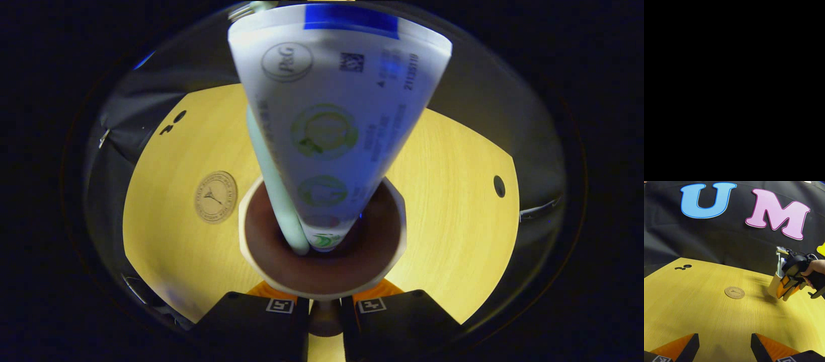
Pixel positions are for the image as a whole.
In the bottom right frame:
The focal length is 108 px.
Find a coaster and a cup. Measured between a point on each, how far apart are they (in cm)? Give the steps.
Coaster: at (734, 292), depth ≈ 47.2 cm
Cup: at (774, 285), depth ≈ 43.2 cm
Difference in the image plane ≈ 17.3 cm
Depth difference = 47.2 - 43.2 = 4.0 cm
Total distance = √(difference in the image plane² + depth difference²) = √(17.3² + 4.0²) = 17.8 cm
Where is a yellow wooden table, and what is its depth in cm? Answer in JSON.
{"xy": [700, 322], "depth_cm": 30.3}
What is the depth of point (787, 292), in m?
0.385
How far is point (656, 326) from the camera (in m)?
0.253
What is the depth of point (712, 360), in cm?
20.2
